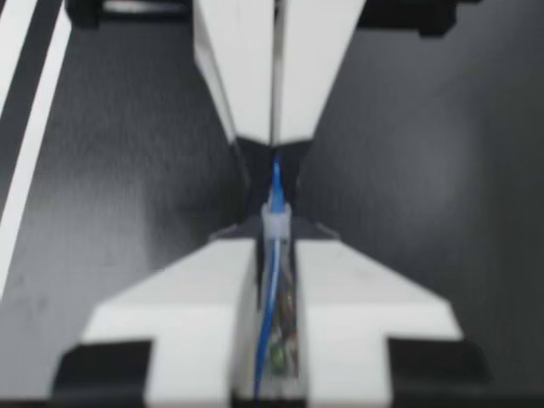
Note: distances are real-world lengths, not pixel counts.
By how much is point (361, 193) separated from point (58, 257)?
7.02 inches

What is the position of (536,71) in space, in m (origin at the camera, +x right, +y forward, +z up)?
(0.190, 0.384, 0.100)

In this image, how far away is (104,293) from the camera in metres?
0.289

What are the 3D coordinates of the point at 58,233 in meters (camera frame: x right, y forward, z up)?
(-0.116, 0.298, -0.012)

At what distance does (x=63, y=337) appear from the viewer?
10.93 inches

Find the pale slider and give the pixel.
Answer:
(274, 223)

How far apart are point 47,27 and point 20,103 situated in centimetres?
5.8

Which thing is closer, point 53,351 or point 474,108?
point 53,351

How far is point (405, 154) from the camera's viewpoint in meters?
0.344

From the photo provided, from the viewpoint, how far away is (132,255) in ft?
0.978

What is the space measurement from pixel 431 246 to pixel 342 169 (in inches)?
2.76

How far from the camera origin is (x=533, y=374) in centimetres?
30.0

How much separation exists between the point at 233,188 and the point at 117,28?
13.6 centimetres

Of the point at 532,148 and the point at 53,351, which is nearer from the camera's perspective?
the point at 53,351

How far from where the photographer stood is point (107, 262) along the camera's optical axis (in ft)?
0.968

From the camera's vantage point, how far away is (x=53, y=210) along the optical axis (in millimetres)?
303

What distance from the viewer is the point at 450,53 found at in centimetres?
38.0
